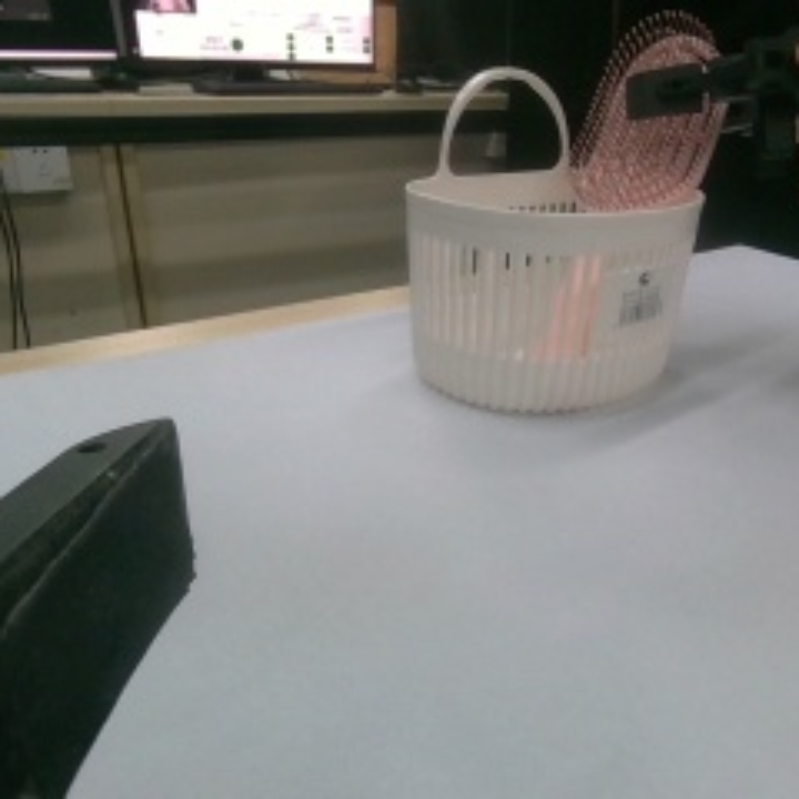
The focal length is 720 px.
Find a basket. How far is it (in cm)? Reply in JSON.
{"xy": [544, 277], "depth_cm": 32.3}
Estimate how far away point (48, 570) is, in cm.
6.6
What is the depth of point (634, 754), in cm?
18.8
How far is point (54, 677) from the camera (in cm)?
6.7
